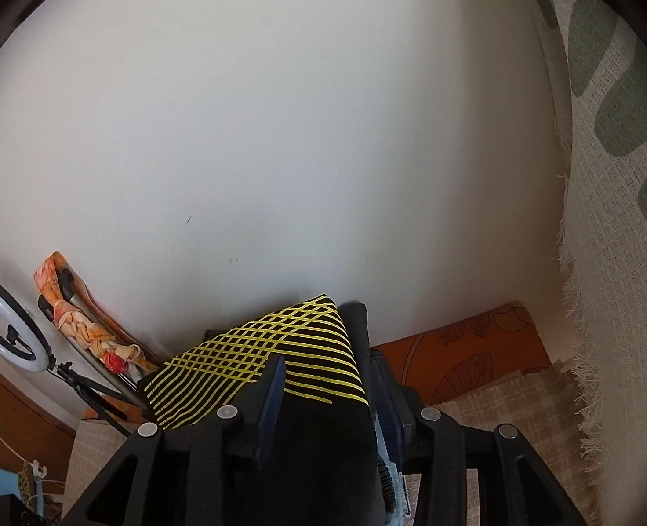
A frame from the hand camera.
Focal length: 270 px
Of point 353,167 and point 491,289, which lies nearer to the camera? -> Point 353,167.
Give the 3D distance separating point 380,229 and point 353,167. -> 53 millimeters.
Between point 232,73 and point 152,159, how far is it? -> 87 millimeters.
